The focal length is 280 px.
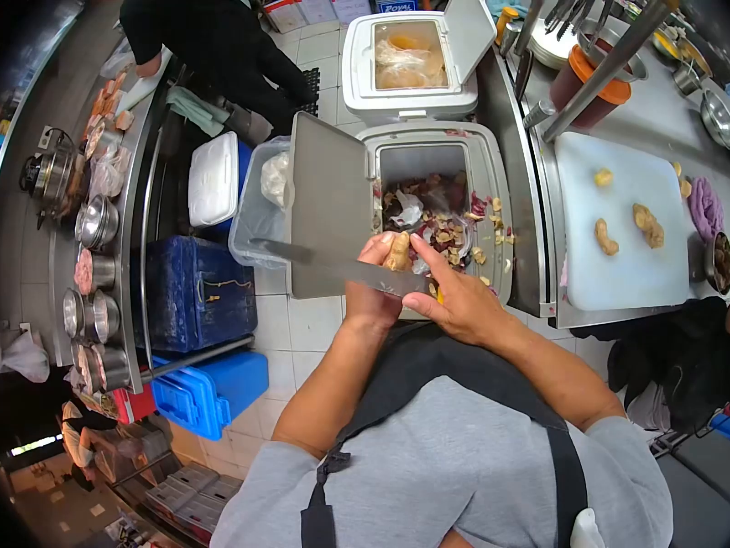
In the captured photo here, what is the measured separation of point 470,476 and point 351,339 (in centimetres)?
22.3

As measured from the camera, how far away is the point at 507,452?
170mm

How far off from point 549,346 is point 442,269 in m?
0.174

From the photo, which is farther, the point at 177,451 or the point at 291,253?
the point at 177,451

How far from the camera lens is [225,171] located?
1.142m

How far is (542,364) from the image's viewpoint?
0.283 metres

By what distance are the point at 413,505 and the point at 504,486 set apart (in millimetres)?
68

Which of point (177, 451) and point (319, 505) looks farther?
point (177, 451)

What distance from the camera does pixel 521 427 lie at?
19.3 cm

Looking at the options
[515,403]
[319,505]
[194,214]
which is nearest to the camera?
[319,505]

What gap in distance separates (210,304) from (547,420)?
48.39 inches

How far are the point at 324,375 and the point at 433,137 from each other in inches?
23.60

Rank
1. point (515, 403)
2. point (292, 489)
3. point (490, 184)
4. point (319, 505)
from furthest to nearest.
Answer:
1. point (490, 184)
2. point (515, 403)
3. point (292, 489)
4. point (319, 505)

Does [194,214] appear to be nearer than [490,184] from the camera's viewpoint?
No

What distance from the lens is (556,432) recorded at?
0.184 m

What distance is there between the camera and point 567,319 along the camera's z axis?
16.56 inches

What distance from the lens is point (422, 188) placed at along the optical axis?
0.932 m

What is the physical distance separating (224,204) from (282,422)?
1.090m

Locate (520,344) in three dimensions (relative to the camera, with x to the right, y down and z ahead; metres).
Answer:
(0.185, 0.085, 0.293)

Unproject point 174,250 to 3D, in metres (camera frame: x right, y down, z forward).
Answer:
(-0.794, -0.102, 0.967)

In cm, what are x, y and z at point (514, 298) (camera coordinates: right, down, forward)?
(34.4, 5.6, 58.0)

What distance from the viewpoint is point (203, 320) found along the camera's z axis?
1043 mm

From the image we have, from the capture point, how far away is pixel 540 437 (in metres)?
0.178
